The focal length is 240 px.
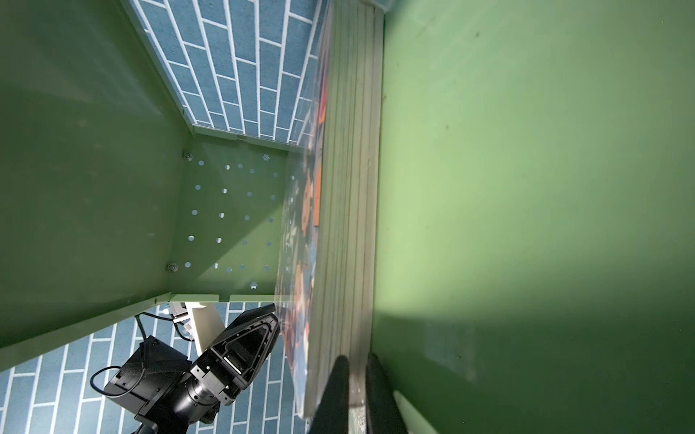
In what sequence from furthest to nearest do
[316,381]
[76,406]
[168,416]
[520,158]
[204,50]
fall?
[76,406], [204,50], [168,416], [316,381], [520,158]

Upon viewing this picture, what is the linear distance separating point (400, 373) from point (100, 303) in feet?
0.667

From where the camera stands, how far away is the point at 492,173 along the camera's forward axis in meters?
0.052

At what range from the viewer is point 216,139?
321mm

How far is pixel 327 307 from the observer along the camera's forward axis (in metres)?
0.098

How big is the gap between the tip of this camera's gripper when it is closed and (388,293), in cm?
3.0

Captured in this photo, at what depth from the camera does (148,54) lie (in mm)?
190

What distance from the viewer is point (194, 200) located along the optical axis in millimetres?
304

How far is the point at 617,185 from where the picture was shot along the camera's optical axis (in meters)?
0.037

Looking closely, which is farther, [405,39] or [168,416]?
[168,416]

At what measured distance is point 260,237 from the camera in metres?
0.326

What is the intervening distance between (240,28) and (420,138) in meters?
0.461

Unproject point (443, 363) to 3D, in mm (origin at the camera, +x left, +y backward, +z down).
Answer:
(-25, -67, 35)

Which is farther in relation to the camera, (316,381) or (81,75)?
(81,75)

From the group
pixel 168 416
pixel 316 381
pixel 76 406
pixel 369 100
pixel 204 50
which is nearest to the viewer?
pixel 316 381

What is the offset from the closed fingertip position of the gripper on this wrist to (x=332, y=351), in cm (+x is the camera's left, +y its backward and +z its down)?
(0.7, -0.2, -0.5)

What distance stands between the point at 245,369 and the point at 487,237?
309mm

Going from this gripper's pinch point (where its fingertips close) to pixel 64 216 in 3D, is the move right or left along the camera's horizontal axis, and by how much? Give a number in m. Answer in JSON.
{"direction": "left", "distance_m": 0.153}

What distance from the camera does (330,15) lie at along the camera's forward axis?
4.44 inches

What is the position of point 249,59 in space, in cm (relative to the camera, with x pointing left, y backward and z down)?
(19.0, -45.0, -28.7)

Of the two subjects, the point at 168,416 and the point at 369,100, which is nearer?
the point at 369,100

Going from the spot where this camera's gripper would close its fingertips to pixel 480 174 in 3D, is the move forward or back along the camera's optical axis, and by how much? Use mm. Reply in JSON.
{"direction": "back", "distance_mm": 40}

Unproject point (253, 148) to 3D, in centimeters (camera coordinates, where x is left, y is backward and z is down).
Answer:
(13.7, -33.7, -10.1)

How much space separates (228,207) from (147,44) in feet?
0.554

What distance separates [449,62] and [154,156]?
0.267 m

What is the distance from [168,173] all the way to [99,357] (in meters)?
0.629

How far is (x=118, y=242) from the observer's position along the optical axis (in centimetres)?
18.2
